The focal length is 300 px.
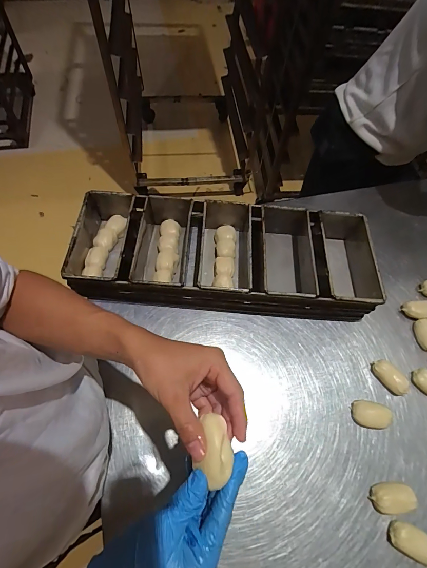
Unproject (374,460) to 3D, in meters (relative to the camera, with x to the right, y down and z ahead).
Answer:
(0.274, 0.300, 0.507)

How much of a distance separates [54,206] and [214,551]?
2.105 m

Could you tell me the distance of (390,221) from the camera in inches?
29.63

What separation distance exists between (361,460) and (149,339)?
1.464ft

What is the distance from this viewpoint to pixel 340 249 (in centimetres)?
71.9

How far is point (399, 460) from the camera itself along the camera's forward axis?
50.7cm

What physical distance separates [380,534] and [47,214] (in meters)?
2.125

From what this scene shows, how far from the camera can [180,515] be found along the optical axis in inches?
9.85

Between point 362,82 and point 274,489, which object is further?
point 362,82

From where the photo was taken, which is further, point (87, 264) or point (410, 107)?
point (410, 107)

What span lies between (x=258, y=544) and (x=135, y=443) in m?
0.240

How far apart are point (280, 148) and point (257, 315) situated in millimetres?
1194

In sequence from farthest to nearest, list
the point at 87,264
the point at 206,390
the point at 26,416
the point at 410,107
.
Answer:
the point at 410,107, the point at 87,264, the point at 206,390, the point at 26,416

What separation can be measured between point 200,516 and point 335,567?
0.355m

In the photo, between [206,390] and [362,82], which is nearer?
[206,390]

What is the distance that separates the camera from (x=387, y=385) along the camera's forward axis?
0.553 meters

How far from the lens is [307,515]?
466mm

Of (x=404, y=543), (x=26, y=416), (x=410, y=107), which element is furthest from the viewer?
(x=410, y=107)

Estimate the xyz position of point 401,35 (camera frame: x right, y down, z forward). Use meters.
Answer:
(0.415, -0.549, 0.654)

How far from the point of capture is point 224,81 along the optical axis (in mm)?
2009

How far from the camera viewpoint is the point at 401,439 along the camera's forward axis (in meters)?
0.523

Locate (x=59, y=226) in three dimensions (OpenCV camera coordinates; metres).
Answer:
(-0.986, -0.370, 1.883)

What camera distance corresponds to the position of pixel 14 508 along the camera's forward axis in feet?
0.770
